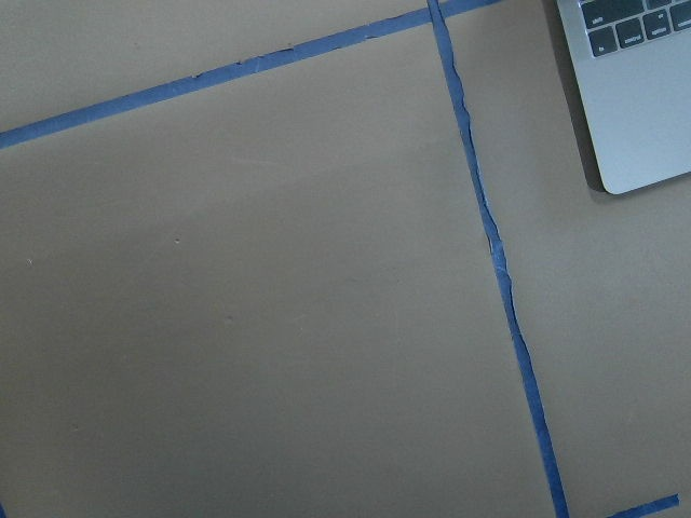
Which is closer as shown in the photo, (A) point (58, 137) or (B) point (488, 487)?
(A) point (58, 137)

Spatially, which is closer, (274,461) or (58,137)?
(58,137)

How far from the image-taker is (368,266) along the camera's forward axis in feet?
1.161

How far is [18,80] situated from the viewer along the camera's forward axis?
0.329 m

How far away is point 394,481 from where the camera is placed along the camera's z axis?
0.374 m

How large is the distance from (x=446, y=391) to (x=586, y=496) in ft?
0.460

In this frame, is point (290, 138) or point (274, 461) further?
point (274, 461)

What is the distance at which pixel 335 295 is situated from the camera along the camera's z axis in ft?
1.166

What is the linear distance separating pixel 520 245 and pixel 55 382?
1.126 feet

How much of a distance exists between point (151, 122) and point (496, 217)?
0.244 m

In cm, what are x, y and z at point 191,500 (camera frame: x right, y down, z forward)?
(-11.3, 17.5, 36.8)

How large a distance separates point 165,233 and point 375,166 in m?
0.151

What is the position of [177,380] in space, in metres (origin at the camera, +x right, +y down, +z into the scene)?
(-0.120, 0.084, 0.357)

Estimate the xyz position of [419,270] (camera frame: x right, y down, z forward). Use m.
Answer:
(0.052, 0.006, 0.356)

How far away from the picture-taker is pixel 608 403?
37.4 cm

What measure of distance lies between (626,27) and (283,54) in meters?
0.230

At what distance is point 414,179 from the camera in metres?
0.348

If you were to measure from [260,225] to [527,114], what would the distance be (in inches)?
7.83

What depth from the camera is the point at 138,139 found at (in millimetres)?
337

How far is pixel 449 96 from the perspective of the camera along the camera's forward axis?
342 mm

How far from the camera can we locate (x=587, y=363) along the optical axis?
36.9 centimetres
